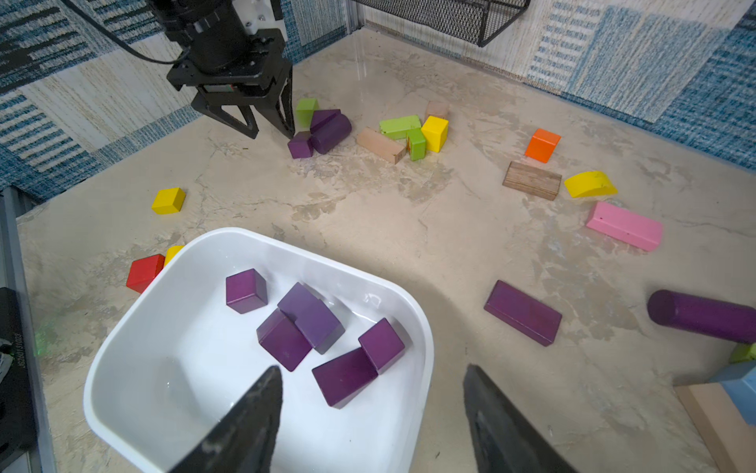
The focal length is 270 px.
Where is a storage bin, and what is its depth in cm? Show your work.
Location: (135, 393)
Endpoints: (99, 350), (433, 350)
Apparent size = 433 − 99 = 334 px
Actual size ≈ 25.5 cm
Depth = focal length × actual size ÷ apparent size = 270 × 25.5 ÷ 334 = 20.6 cm
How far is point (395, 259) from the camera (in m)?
0.301
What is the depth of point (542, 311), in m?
0.243
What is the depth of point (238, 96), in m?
0.252
